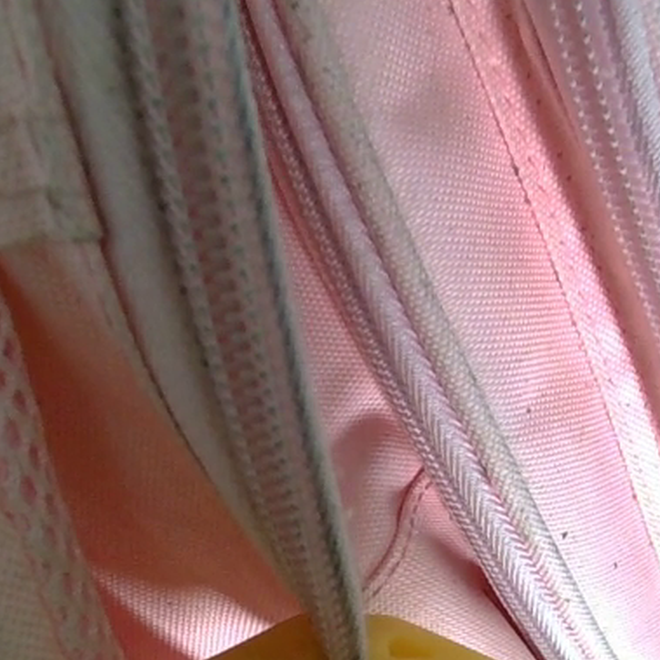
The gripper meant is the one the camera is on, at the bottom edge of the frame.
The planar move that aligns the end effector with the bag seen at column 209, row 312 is 0.02 m to the left and 0.05 m up.
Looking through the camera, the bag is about 0.07 m away.
